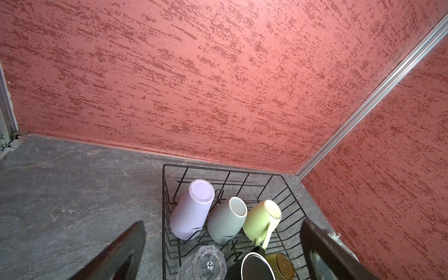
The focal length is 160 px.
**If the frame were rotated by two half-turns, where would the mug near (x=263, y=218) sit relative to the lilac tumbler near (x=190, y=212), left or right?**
right

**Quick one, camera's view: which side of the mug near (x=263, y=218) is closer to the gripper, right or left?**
left

